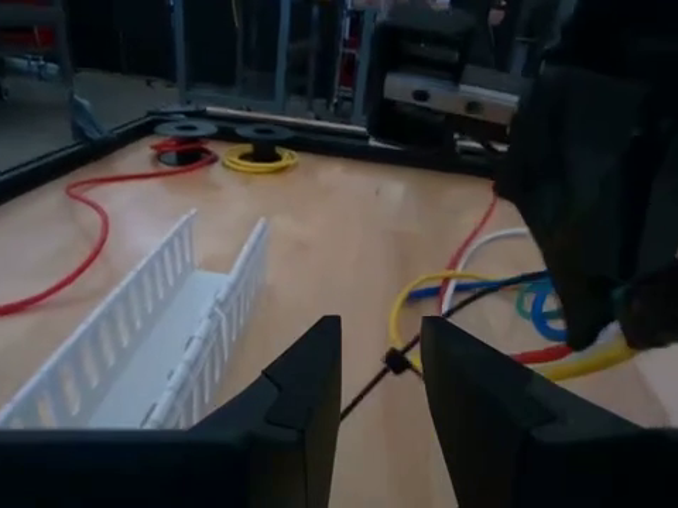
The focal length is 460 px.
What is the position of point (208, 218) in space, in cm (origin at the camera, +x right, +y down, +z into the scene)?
(-11.1, -3.1, 39.0)

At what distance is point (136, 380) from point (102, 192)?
253 mm

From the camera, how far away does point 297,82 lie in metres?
3.371

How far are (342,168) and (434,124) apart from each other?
0.362 metres

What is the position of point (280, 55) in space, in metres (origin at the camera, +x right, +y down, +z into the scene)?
(-0.319, -1.077, 2.488)

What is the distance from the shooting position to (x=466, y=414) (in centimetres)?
7.7

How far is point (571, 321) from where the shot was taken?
13.9 centimetres

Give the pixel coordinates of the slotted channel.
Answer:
(157, 332)

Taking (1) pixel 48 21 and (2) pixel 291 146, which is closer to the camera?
(2) pixel 291 146

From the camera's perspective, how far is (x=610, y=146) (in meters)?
0.132

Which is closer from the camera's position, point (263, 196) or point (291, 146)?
point (263, 196)

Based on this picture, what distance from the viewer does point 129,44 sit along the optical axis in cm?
368.2

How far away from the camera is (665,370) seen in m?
0.266

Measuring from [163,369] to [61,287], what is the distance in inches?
3.86

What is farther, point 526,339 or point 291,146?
point 291,146

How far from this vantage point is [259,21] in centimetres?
323.0

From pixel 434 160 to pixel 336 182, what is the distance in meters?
0.144

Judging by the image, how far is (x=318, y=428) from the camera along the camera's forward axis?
0.223 feet
